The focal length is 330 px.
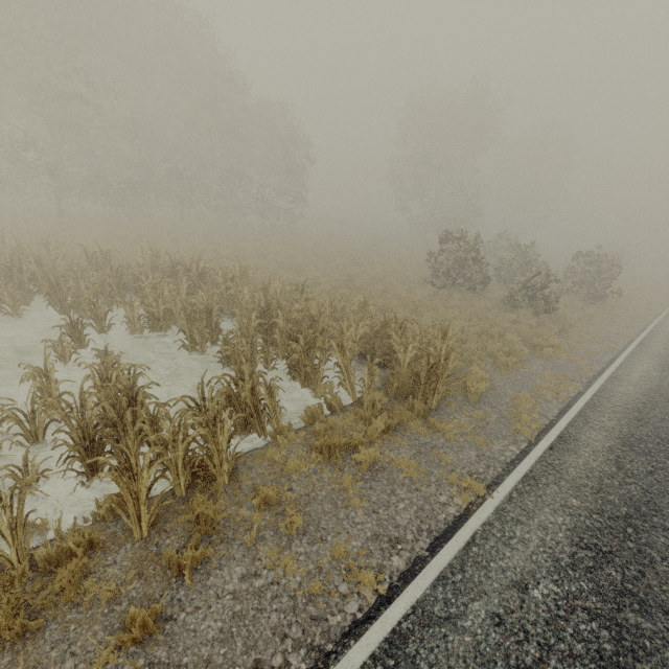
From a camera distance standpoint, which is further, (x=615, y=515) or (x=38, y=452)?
(x=38, y=452)

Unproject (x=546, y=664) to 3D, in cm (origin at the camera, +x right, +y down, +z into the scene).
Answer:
(231, 359, 364)

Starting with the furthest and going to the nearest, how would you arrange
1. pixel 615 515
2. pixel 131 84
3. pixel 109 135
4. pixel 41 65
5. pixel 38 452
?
pixel 131 84 → pixel 109 135 → pixel 41 65 → pixel 38 452 → pixel 615 515

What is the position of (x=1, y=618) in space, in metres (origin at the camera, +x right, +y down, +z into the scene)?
(-3.41, 2.90, 3.42)

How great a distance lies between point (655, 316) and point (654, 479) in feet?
69.8

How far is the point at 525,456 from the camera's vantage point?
698 centimetres

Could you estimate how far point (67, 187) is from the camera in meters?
22.9

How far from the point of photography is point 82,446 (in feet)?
17.3

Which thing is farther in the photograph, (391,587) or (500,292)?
(500,292)

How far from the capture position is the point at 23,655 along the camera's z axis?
335cm

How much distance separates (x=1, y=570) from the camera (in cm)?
411

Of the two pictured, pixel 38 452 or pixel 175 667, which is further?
pixel 38 452

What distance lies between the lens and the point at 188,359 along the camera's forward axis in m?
10.2

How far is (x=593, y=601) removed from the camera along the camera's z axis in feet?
14.1

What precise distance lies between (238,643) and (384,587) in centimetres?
182

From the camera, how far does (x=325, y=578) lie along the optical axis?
14.4 feet

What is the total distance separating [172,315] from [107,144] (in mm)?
21318

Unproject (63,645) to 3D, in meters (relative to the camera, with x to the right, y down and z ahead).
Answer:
(-2.81, 3.22, 3.46)

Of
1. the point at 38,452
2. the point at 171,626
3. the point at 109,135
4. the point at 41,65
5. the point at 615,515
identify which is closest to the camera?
the point at 171,626

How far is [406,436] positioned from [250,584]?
13.6 ft

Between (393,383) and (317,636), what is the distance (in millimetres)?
5933
